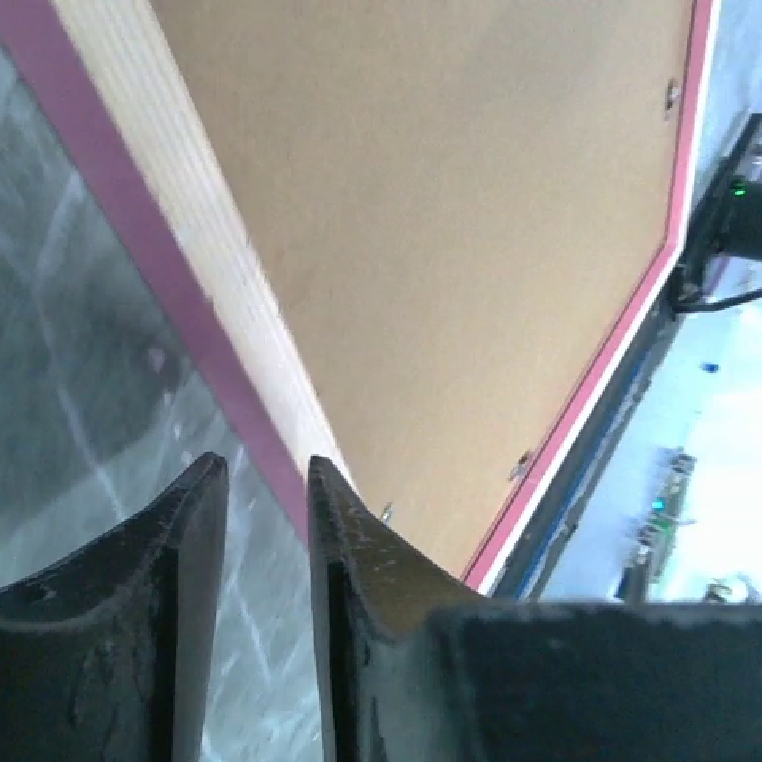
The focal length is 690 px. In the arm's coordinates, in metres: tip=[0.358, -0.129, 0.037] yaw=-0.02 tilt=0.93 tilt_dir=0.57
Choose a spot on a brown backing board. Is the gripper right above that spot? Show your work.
Brown backing board: at (442, 135)
Going straight down, the gripper lands at: (185, 426)
Offset right in the image ~ 0.095 m
Offset up in the image ~ 0.063 m
Image right, in the arm's axes = (cos(yaw), sin(yaw)) = (cos(-0.02), sin(-0.02)) = (1.000, -0.020)
Image up, in the arm's axes = (-sin(yaw), cos(yaw)) = (0.020, 1.000)
Move = offset right * image right + offset up * image up = 0.095 * (1.000, -0.020) + 0.063 * (0.020, 1.000) = (0.096, 0.061) m
Goal = tip + move = (0.358, -0.129) + (0.096, 0.061) = (0.454, -0.068) m
Distance to move = sqrt(0.096**2 + 0.061**2) = 0.114 m
Lined up (within 0.02 m)? 0.114 >= 0.02, so no
